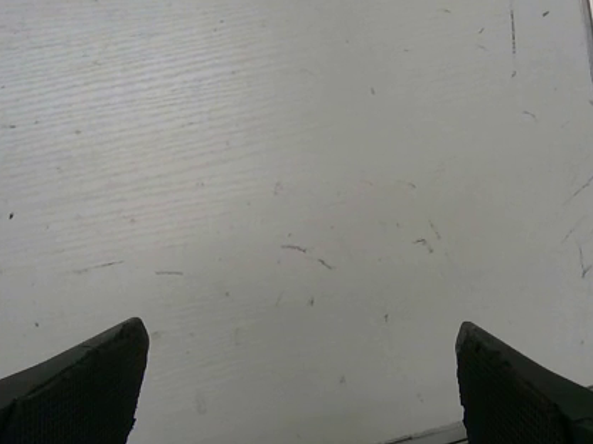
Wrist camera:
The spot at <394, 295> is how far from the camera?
The spot at <394, 295> is at a depth of 0.365 m.
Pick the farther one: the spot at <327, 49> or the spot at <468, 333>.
Comparing the spot at <327, 49> with the spot at <468, 333>, the object at greater depth is the spot at <327, 49>.
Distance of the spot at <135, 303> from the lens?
From the viewpoint of this photo, the spot at <135, 303> is 0.344 m away.
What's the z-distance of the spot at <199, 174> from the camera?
From where the picture was taken, the spot at <199, 174> is about 0.352 m away.
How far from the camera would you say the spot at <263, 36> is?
The spot at <263, 36> sits 0.360 m from the camera.
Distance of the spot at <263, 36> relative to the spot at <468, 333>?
distance from the spot at <468, 333> to the spot at <263, 36> is roughly 0.277 m
